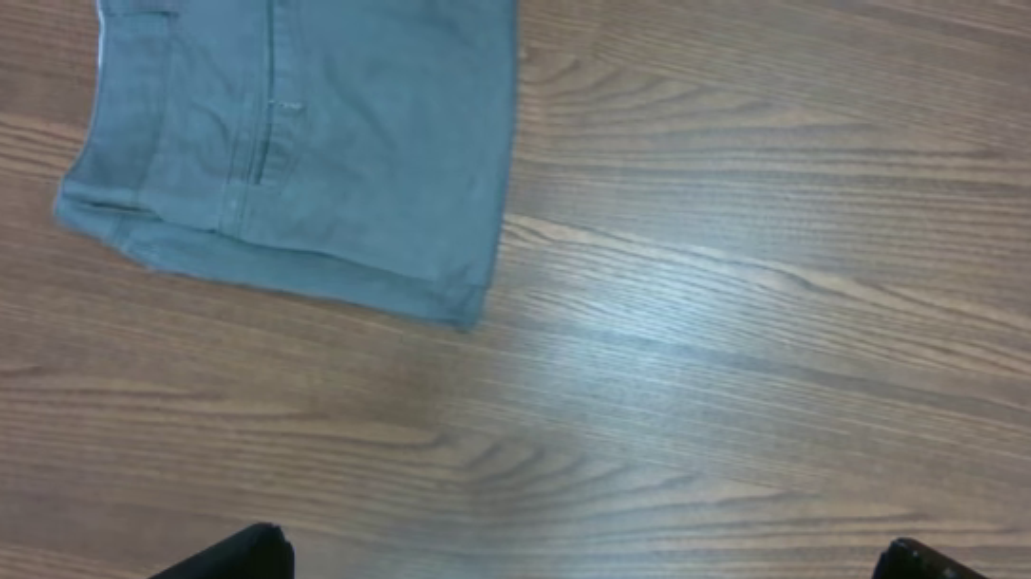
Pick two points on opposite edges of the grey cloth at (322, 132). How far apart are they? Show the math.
Actual size ≈ 26.1 cm
Edge pixels: (97, 90), (507, 167)
Apparent size = √((507 − 97)² + (167 − 90)²) = 417 px
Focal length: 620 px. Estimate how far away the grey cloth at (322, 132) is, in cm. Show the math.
Distance = focal length × actual size / apparent size = 620 × 26.1 / 417 = 38.8 cm
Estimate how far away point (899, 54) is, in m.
0.470
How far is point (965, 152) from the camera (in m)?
0.472
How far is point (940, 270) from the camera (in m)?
0.467
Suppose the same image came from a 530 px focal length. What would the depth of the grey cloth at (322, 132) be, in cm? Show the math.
Distance = focal length × actual size / apparent size = 530 × 26.1 / 417 = 33.2 cm
